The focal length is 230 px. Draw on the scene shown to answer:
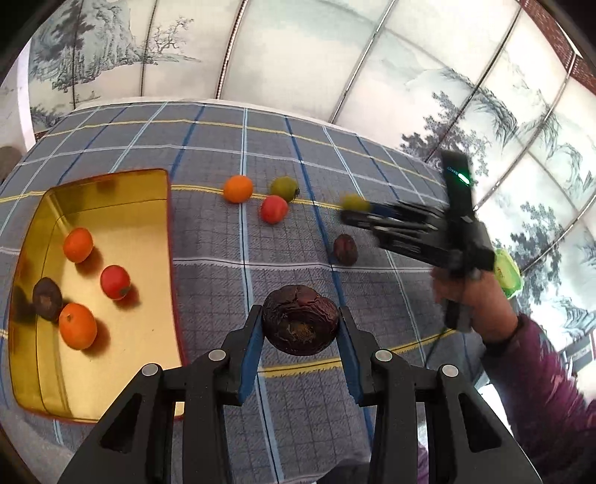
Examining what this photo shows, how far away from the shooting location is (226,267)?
0.226 metres

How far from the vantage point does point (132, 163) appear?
26.4cm

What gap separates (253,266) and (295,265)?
1.87 inches

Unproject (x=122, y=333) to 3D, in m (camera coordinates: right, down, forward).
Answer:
(-0.156, 0.072, 0.149)

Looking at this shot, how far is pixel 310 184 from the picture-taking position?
0.362 meters

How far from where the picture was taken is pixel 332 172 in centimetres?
41.1

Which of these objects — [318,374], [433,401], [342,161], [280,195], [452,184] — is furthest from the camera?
[342,161]

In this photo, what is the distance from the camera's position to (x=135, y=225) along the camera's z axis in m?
0.213

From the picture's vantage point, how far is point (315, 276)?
10.12 inches

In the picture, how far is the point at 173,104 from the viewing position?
0.410 m

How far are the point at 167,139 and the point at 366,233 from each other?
1.238ft

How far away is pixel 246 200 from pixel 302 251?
97 mm

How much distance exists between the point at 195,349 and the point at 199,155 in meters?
0.289

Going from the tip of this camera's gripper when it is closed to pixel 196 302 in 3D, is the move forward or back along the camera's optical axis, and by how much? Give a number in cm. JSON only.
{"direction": "forward", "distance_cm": 6.4}

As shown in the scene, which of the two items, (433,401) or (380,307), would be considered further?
(380,307)

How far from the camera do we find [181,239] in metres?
0.226

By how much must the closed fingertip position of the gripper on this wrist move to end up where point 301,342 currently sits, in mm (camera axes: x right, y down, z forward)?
(1, 6, -31)

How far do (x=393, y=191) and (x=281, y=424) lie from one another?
1.552 ft

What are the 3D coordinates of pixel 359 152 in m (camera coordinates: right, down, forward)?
(0.154, -0.253, 0.527)

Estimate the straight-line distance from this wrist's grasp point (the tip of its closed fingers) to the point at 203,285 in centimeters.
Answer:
11.9

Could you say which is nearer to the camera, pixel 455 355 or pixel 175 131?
pixel 455 355

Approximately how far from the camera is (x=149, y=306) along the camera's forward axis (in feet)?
0.571

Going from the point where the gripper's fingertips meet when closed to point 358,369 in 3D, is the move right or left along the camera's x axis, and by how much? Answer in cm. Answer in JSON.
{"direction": "right", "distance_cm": 2.1}

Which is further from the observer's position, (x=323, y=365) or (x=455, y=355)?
(x=455, y=355)

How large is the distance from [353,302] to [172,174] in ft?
0.968

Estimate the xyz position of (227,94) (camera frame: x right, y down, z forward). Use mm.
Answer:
(-288, -636, 732)

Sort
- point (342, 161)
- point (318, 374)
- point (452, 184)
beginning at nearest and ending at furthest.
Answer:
1. point (452, 184)
2. point (318, 374)
3. point (342, 161)
